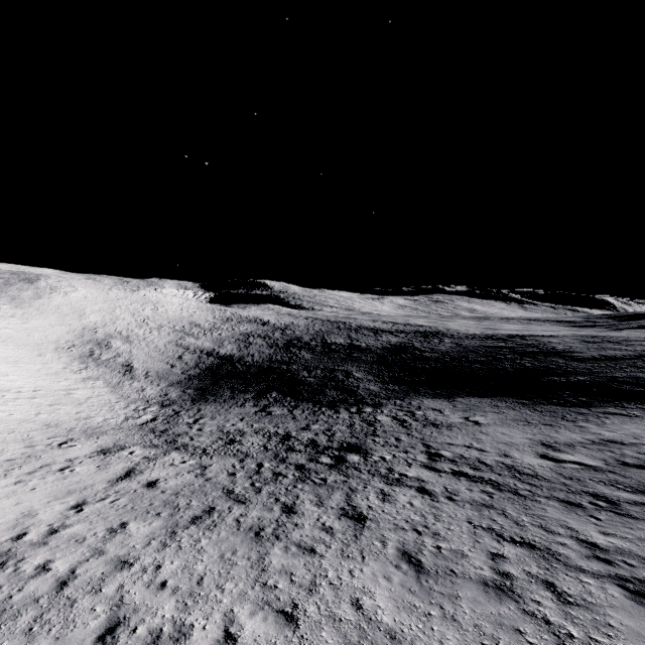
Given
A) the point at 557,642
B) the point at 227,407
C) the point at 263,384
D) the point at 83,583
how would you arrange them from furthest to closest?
the point at 263,384, the point at 227,407, the point at 83,583, the point at 557,642

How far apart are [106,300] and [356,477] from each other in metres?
76.0

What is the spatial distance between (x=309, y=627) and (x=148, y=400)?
126 feet

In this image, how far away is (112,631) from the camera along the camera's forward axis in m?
5.30

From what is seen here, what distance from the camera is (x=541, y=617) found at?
5.42 meters

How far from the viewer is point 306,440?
20.5m

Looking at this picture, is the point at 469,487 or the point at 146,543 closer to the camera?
the point at 146,543

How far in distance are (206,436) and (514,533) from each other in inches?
792

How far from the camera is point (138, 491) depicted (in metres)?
12.4

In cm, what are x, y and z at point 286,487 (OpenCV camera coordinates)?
(-138, 637, 1246)

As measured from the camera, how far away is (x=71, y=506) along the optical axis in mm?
10789

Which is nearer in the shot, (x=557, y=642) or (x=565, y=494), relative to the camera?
(x=557, y=642)

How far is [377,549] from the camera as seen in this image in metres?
7.70

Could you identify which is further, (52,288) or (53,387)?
(52,288)

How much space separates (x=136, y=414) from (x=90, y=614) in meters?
29.9

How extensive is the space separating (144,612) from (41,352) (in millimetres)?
53516

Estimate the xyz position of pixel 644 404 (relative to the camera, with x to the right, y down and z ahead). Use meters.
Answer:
(20.83, 5.31, 20.86)

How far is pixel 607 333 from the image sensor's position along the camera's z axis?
199 feet

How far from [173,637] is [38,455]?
17.8m

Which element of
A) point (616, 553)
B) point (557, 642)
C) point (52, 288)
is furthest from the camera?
point (52, 288)

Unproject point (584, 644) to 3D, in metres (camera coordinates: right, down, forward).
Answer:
(3.94, 4.86, 4.86)

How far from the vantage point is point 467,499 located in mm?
10453

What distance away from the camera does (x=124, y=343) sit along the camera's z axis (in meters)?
55.6
